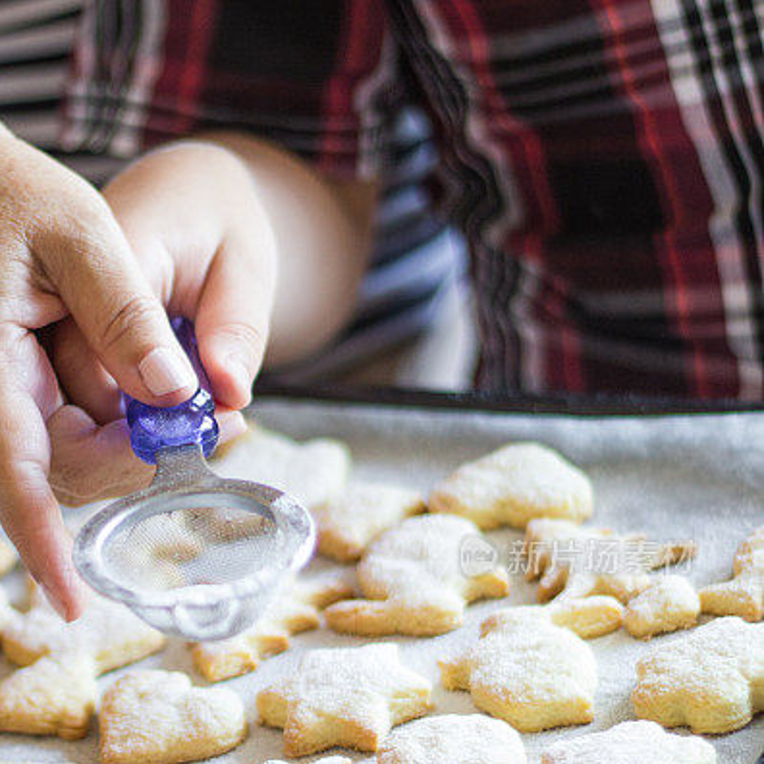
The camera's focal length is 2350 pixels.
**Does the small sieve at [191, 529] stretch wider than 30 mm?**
yes

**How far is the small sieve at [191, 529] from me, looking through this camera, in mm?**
738 mm

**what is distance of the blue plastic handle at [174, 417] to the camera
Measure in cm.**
73.9 cm

